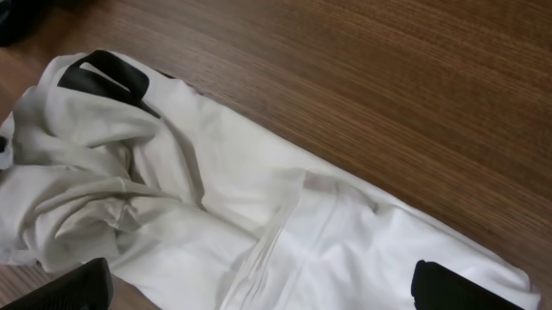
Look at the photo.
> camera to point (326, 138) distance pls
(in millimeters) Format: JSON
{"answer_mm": 249}
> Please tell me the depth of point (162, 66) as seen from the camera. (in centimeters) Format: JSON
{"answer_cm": 28.7}
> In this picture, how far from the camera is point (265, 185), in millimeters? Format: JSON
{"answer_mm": 254}
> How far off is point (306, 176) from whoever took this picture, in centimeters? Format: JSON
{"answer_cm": 24.6}
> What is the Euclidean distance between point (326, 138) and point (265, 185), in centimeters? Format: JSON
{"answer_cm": 6.2}
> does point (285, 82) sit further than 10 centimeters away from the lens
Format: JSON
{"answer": true}
